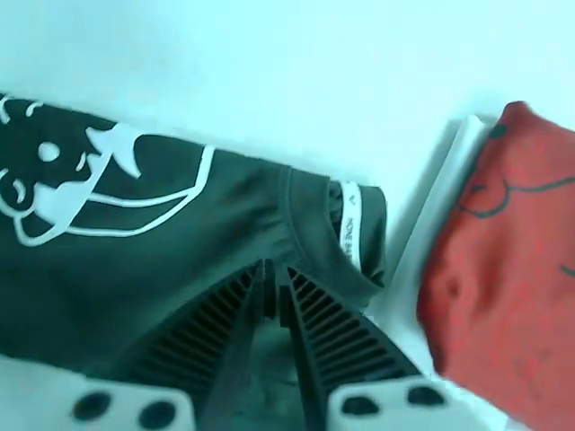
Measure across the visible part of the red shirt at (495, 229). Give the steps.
True size ≈ 14.4 cm
Edge pixels: (495, 126), (495, 405)
Size in pixels = 405 - 126 = 279 px
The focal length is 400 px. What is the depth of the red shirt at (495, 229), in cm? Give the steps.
Depth = focal length × true size / size in pixels = 400 × 14.4 / 279 = 20.6 cm
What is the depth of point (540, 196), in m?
0.20
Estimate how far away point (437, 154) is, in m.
0.23
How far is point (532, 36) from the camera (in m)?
0.23
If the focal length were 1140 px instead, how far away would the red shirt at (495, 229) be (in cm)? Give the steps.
Depth = focal length × true size / size in pixels = 1140 × 14.4 / 279 = 58.8 cm
